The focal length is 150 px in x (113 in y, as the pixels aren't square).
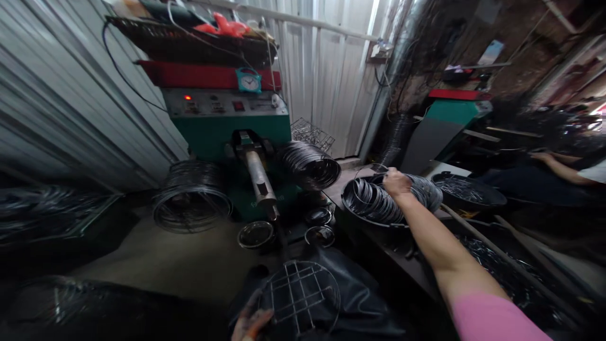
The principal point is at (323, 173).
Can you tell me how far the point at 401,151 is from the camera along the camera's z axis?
1663 mm

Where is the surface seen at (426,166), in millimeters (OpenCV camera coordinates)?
(1054, -97, 1536)

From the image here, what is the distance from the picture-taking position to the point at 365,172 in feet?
3.555

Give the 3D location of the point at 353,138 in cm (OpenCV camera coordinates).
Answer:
(31.6, -50.2, 160.8)

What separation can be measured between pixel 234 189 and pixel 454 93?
1756 millimetres

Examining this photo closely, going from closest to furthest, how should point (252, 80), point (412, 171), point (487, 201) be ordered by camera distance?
point (252, 80) → point (487, 201) → point (412, 171)

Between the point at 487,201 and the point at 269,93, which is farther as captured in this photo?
the point at 487,201

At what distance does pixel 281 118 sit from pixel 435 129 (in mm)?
1423

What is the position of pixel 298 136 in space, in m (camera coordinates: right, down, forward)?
(-0.129, -0.242, 0.746)

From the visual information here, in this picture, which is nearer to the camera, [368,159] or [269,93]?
[269,93]

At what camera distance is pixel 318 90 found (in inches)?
42.45

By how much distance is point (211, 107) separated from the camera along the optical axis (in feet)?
1.546

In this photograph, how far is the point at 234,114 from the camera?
498 mm

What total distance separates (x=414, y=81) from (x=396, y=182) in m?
2.046

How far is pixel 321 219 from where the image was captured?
1.102 metres

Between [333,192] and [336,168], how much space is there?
0.296 meters

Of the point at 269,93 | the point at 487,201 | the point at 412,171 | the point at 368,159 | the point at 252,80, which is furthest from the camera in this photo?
the point at 368,159

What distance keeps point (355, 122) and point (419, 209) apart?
140.0cm

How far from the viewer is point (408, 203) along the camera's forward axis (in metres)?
0.358

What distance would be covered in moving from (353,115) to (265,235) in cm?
145.9

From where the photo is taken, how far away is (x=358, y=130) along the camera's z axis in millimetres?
1563

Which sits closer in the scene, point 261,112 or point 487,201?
point 261,112

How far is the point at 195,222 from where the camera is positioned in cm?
47.1
